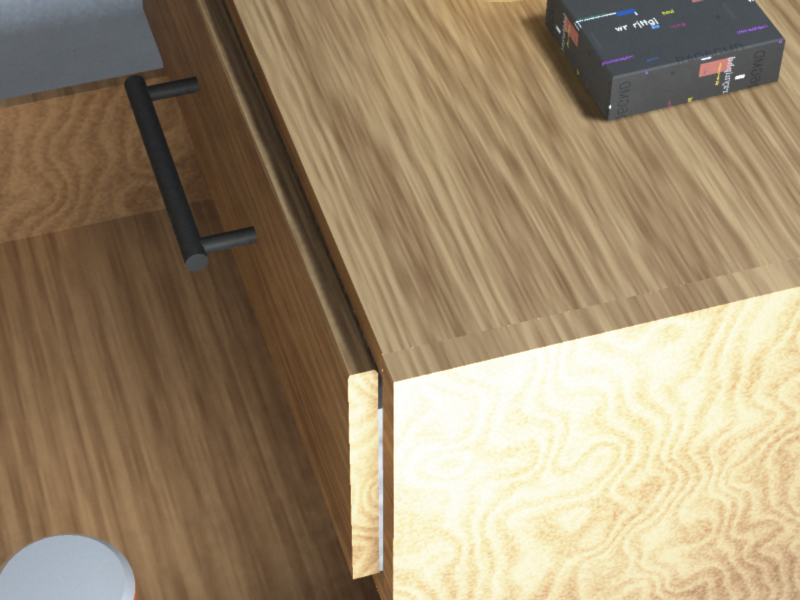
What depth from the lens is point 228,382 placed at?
1112 millimetres

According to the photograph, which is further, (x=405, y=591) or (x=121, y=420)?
(x=121, y=420)

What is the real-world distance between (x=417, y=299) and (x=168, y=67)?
36.6cm

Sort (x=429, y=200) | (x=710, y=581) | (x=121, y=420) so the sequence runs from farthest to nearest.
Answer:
(x=121, y=420)
(x=710, y=581)
(x=429, y=200)

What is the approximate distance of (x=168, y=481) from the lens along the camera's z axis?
106.1 cm

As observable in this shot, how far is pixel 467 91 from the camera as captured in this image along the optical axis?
83.3cm

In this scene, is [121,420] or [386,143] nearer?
[386,143]

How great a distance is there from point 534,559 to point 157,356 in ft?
1.212

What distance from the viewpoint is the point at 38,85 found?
4.353ft

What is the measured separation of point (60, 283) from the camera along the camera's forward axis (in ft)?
3.831

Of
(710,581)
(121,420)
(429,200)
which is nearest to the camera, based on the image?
(429,200)

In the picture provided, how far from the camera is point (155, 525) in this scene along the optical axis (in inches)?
40.95

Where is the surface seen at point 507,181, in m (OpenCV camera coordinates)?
(0.044, -0.049, 0.793)

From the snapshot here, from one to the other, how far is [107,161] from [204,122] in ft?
0.716

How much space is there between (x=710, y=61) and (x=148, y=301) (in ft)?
1.500

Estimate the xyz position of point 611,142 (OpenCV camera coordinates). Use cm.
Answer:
(8.9, -6.7, 81.0)

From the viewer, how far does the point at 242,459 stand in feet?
3.518

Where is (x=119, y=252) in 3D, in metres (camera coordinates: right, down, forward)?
(-0.174, -0.029, 1.187)

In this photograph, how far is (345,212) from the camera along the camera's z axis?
2.557 ft

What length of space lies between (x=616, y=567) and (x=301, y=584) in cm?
22.2

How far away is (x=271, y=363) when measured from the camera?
1123 mm

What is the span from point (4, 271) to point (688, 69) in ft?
1.707
